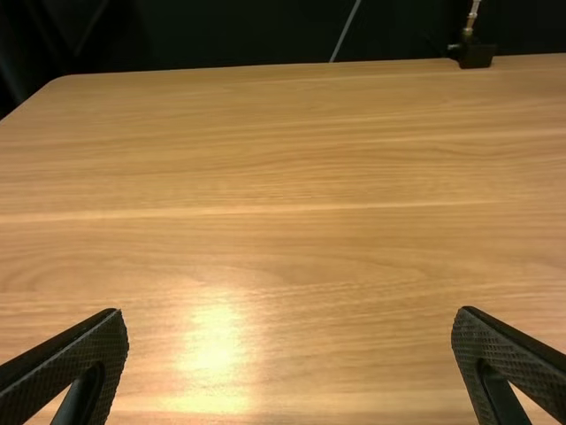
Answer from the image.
Along the camera's viewing axis, the spot at pixel column 511, row 78 is 49.3 cm out.
Between the spot at pixel column 510, row 75 and the spot at pixel column 265, row 205, the greater distance from the camera belongs to the spot at pixel column 510, row 75.
The spot at pixel column 334, row 353 appears at a camera distance of 21.4 cm.
The spot at pixel column 290, row 196 lies at roughly 32.5 cm from the camera.
Of the spot at pixel column 243, row 156 and the spot at pixel column 335, row 364, nearest the camera position is the spot at pixel column 335, row 364.
